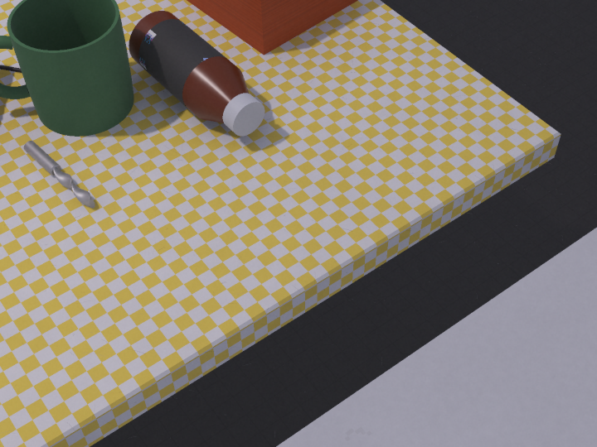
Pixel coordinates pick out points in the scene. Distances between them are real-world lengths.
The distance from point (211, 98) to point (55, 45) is 15 centimeters.
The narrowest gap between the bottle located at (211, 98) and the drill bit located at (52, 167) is 10 centimeters.
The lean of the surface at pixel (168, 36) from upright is 78°.
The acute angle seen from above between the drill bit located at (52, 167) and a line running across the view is 46°.
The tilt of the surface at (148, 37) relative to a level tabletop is 39°.
